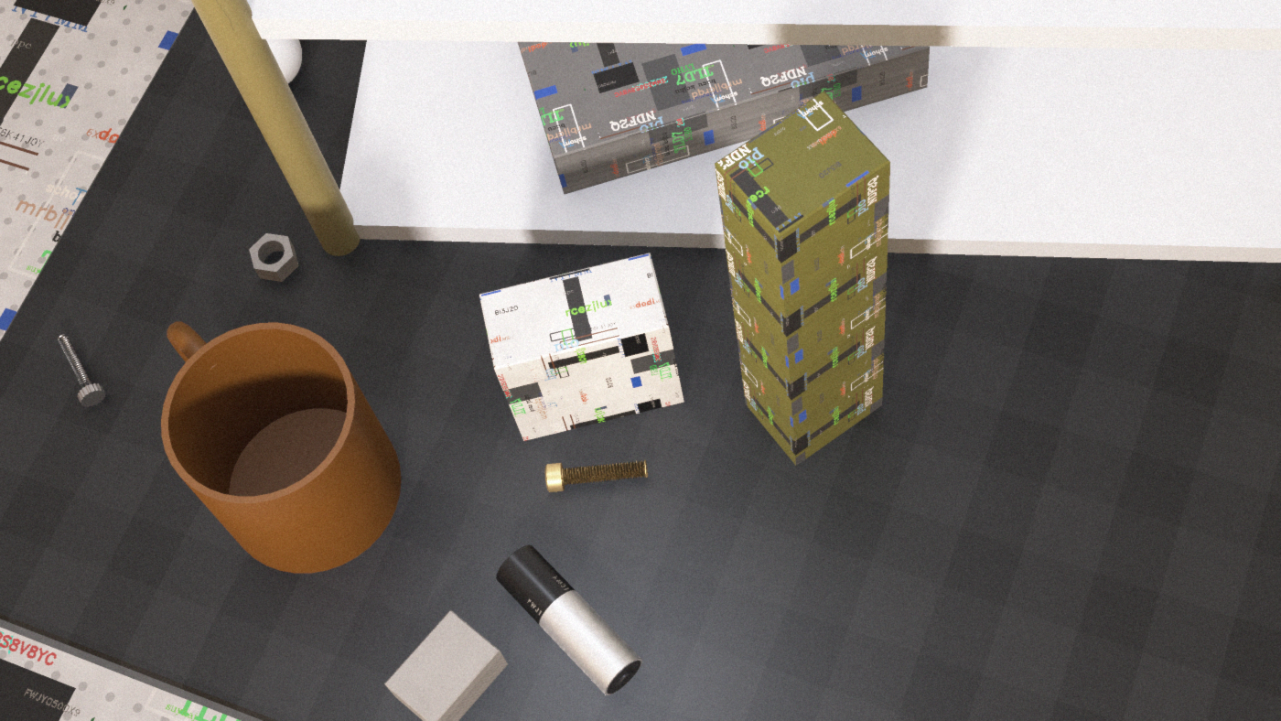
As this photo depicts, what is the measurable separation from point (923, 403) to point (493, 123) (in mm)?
246

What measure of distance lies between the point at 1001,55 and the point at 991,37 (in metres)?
0.18

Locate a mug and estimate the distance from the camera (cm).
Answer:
(274, 436), 83.0 cm

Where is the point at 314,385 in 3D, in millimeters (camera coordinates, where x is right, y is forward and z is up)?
(-144, 811, -11)

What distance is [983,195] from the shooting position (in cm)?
83.5

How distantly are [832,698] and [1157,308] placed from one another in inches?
9.04

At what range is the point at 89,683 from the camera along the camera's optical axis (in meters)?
1.47

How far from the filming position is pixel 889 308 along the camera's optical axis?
2.724 ft

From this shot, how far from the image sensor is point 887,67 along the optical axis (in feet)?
2.75

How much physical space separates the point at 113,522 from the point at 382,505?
0.13 metres

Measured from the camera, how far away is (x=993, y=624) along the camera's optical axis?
2.502 feet

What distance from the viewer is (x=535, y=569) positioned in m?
0.77

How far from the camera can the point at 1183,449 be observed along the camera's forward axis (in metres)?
0.79

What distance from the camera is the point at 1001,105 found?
33.65 inches

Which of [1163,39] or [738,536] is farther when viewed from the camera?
[738,536]

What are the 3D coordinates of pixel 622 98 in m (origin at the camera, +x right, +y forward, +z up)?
(-0.008, 0.838, 0.120)

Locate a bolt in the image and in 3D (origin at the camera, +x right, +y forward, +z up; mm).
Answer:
(89, 389), at (-252, 842, -13)

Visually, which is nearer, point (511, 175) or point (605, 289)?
point (605, 289)

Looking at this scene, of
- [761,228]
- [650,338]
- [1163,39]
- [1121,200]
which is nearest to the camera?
[761,228]
